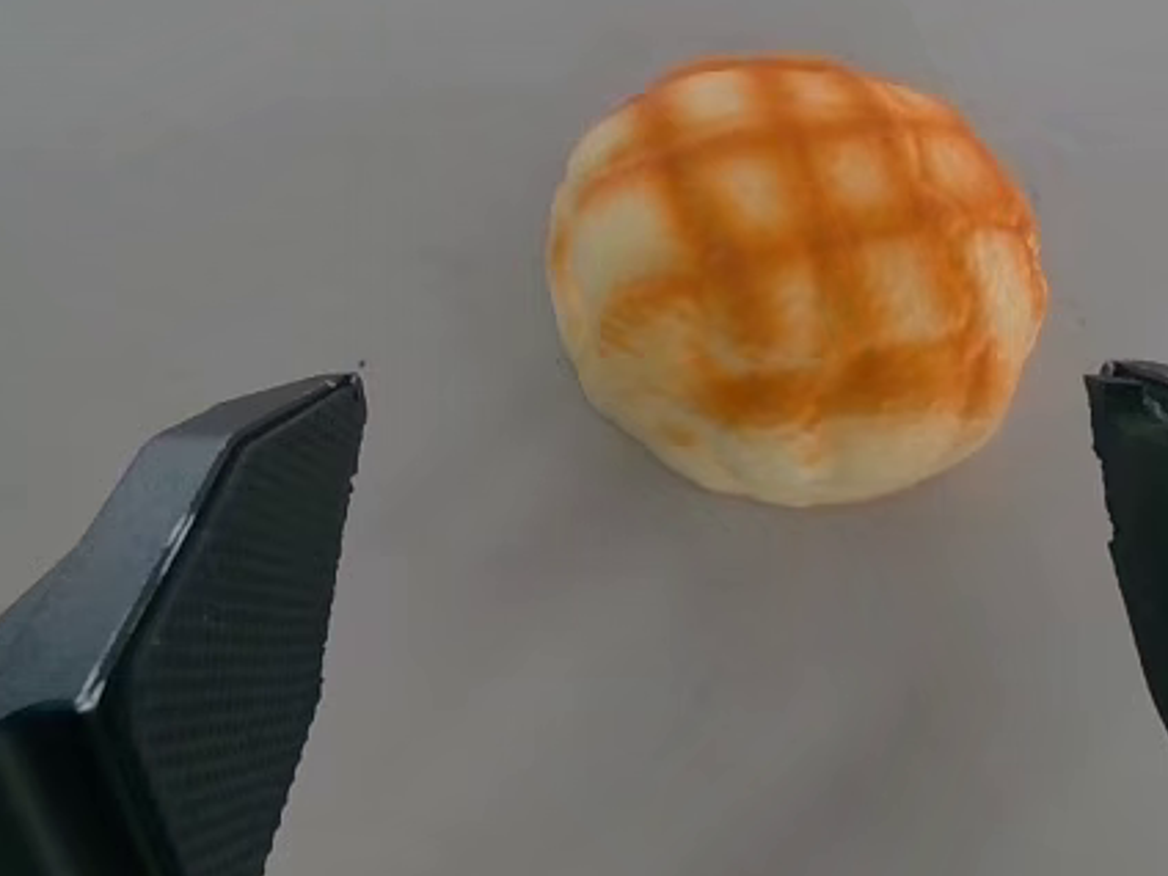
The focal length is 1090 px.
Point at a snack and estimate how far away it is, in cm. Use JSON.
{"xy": [797, 274], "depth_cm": 16.9}
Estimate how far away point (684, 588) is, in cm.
18.6
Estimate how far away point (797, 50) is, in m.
0.268
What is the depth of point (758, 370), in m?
0.170
